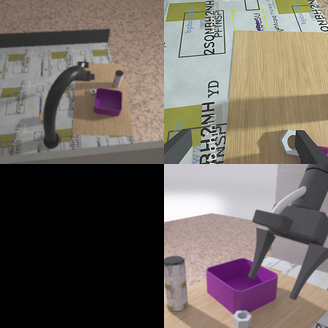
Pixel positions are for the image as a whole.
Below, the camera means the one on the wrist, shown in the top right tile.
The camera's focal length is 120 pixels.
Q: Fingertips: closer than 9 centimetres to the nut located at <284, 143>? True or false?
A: false
